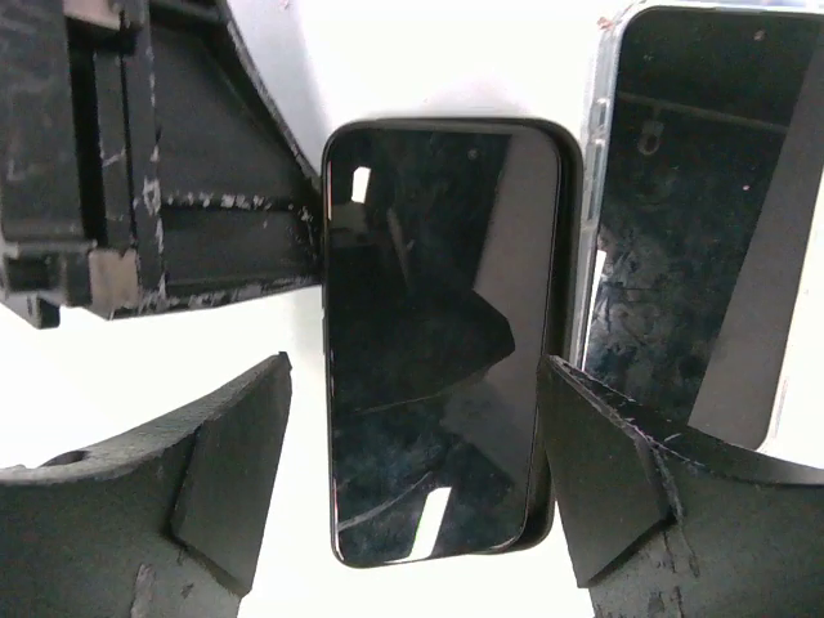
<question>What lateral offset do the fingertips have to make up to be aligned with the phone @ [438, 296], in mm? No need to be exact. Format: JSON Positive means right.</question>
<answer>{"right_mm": 8}</answer>
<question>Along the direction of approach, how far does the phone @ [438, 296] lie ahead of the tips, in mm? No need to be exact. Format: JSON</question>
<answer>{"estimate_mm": 22}</answer>
